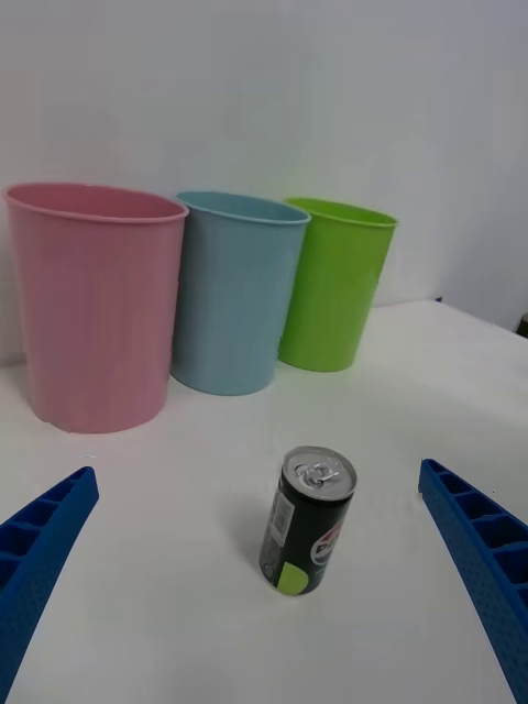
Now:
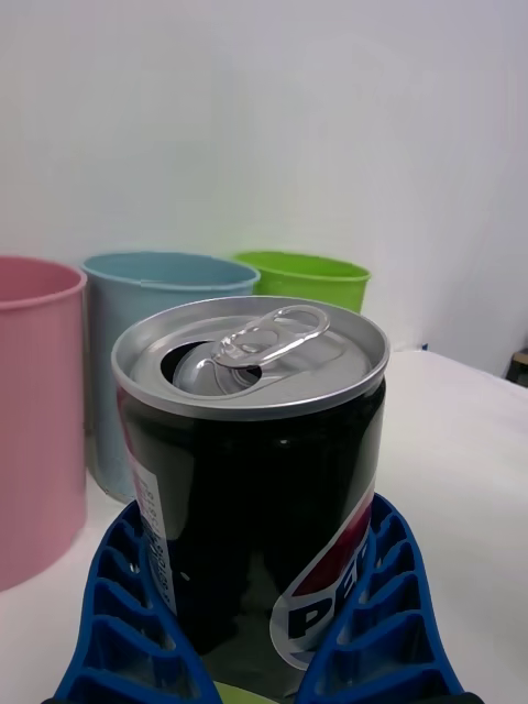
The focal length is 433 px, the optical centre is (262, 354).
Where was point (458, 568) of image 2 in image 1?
[447, 452]
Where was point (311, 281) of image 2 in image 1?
[351, 224]
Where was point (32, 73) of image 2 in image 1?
[145, 39]
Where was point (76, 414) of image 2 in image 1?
[172, 312]
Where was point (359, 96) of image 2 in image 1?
[402, 61]
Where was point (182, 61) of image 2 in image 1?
[257, 29]
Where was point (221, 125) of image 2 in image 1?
[283, 86]
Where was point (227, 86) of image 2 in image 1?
[291, 51]
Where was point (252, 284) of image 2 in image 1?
[305, 223]
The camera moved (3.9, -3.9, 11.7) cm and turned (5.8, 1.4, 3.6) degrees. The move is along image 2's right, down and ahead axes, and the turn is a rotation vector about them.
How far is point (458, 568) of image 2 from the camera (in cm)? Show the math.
Same point in image 1: (447, 452)
Lens distortion: small
Corrected for the turn = (447, 452) rotated by (-5.8, -1.4, -3.6) degrees = (447, 486)
Disparity in y = 486 - 568 = -82 px
Pixels from centre = 486 - 354 = 132 px
Depth = (focal length * move down - pixels from centre * move ahead) / disparity = (433 * (-3.9) - 132 * 11.7) / (-82) = (-1688.7 - 1544.4) / (-82) = -3233.1 / (-82) = 39.4 cm
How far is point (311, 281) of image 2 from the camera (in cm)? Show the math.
Same point in image 1: (351, 224)
Lens distortion: small
Corrected for the turn = (351, 224) rotated by (-5.8, -1.4, -3.6) degrees = (331, 266)
Disparity in x = 331 - 311 = 20 px
Pixels from centre = 331 - 262 = 69 px
Depth = (focal length * move right - pixels from centre * move ahead) / disparity = (433 * 3.9 - 69 * 11.7) / 20 = (1688.7 - 807.3) / 20 = 881.4 / 20 = 44.1 cm
